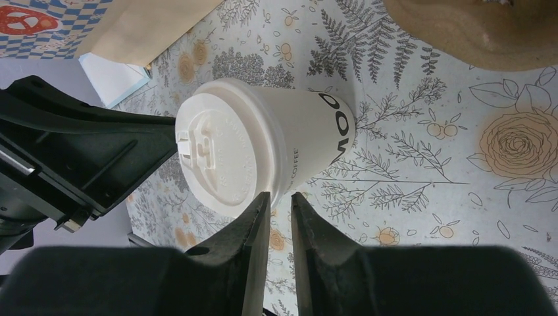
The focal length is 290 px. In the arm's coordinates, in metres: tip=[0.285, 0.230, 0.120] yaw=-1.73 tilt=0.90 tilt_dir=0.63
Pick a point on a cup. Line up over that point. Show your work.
Cup: pixel (262, 135)
Where the gripper would land: (376, 151)
Error right in the image ≈ -0.013 m
Error up in the image ≈ 0.030 m
Image right, in the arm's axes = (cos(yaw), sin(yaw)) = (cos(-1.73), sin(-1.73)) = (-0.159, -0.987)
Image up, in the arm's axes = (-sin(yaw), cos(yaw)) = (0.987, -0.159)
Move = error right × image right + error up × image up = -0.013 × (-0.159, -0.987) + 0.030 × (0.987, -0.159) = (0.032, 0.008) m
Target = tip + move = (0.285, 0.230) + (0.032, 0.008) = (0.317, 0.238) m
Distance to move = √(0.032² + 0.008²) = 0.033 m
Already lined up (within 0.02 m)? 0.033 ≥ 0.02, so no
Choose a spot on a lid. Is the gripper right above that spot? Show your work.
Lid: pixel (216, 148)
Where the gripper would land: (376, 151)
Error right in the image ≈ -0.048 m
Error up in the image ≈ 0.019 m
Image right, in the arm's axes = (cos(yaw), sin(yaw)) = (cos(-1.73), sin(-1.73)) = (-0.159, -0.987)
Image up, in the arm's axes = (-sin(yaw), cos(yaw)) = (0.987, -0.159)
Move = error right × image right + error up × image up = -0.048 × (-0.159, -0.987) + 0.019 × (0.987, -0.159) = (0.026, 0.044) m
Target = tip + move = (0.285, 0.230) + (0.026, 0.044) = (0.311, 0.274) m
Distance to move = √(0.026² + 0.044²) = 0.051 m
Lined up (within 0.02 m)? 0.051 ≥ 0.02, so no
